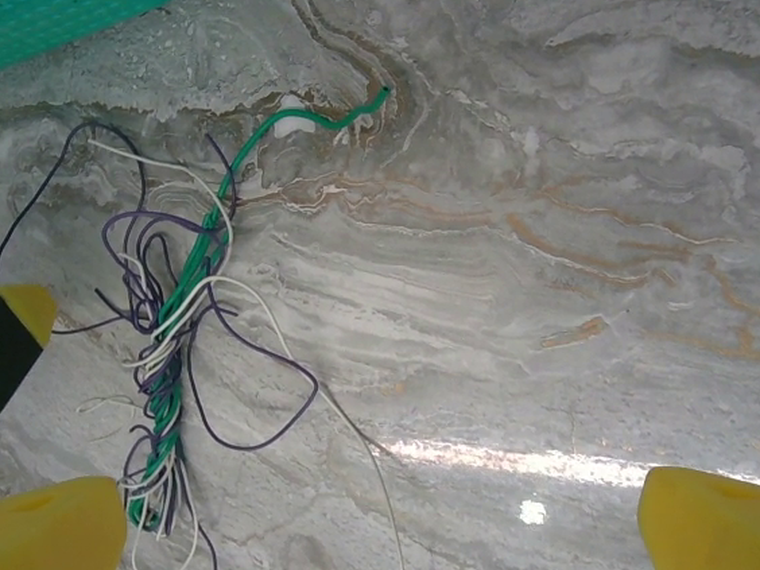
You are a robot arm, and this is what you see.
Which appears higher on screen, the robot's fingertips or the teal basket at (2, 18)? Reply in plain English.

The teal basket at (2, 18) is higher in the picture.

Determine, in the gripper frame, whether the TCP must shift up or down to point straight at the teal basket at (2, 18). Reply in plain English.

In the end effector's frame, the vertical direction toward the teal basket at (2, 18) is up.

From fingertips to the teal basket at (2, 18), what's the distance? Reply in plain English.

The teal basket sits 251 millimeters from the gripper's fingertips.

